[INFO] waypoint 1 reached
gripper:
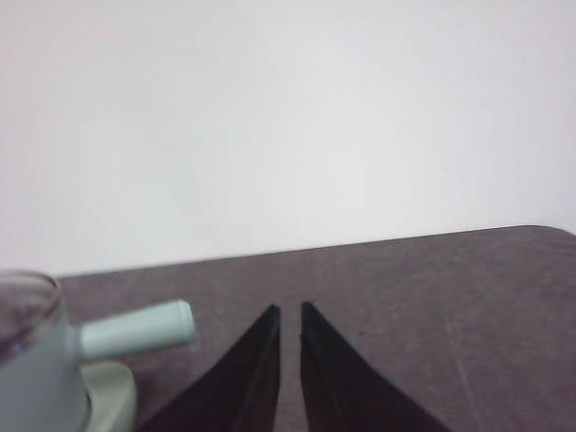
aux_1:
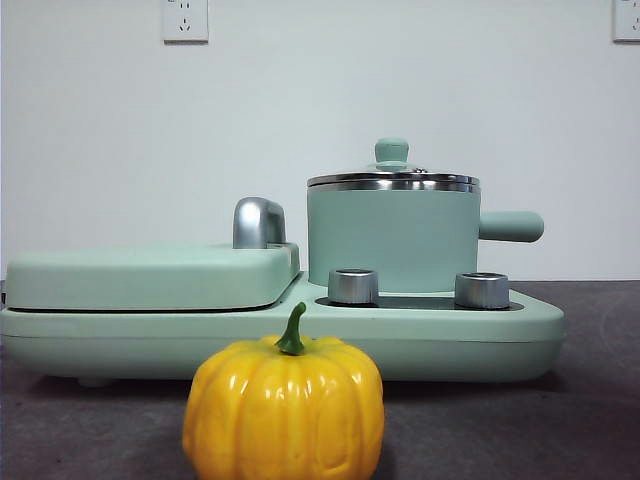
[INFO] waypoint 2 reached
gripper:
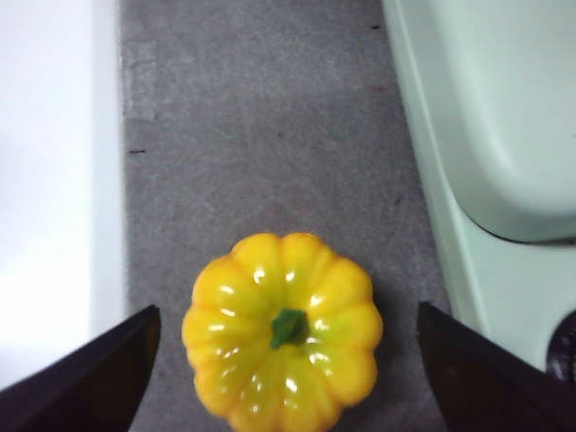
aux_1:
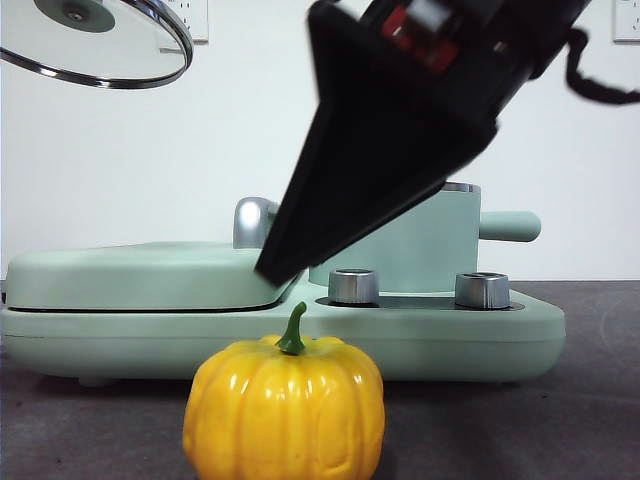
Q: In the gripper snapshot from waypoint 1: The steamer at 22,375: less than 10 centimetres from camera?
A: no
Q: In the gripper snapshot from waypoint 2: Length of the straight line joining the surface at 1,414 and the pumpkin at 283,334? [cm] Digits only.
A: 9.1
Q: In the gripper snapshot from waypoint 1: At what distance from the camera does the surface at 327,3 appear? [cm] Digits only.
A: 65.4
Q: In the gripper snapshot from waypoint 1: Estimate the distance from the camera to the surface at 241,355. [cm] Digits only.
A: 9.1
